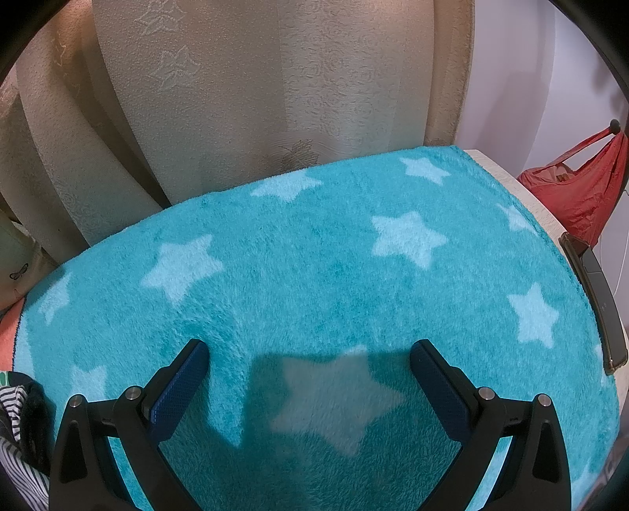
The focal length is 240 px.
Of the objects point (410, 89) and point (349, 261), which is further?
point (410, 89)

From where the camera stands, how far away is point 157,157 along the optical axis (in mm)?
146

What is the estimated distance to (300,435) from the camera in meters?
0.087

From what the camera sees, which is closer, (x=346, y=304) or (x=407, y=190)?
(x=346, y=304)

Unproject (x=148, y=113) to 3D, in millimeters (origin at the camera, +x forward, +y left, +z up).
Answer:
(113, 113, 107)

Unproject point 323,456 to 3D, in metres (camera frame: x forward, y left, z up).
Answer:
(0.081, -0.005, -0.081)

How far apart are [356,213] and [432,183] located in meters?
0.085

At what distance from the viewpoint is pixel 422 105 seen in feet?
0.598

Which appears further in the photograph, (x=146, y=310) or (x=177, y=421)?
(x=146, y=310)

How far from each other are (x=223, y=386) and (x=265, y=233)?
0.309 feet

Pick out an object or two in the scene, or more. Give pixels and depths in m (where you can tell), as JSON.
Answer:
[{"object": "blanket", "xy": [315, 256], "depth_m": 0.141}, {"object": "red bag", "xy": [582, 185]}, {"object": "striped pants", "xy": [16, 417]}, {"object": "dark phone-like slab", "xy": [598, 303]}]

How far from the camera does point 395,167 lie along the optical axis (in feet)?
0.643

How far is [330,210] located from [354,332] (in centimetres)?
8.6

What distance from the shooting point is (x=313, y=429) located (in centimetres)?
8.8

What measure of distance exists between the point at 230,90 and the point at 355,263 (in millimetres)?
150

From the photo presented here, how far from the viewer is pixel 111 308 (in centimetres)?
12.0

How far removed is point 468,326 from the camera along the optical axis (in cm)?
11.2

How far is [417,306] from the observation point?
0.121 metres
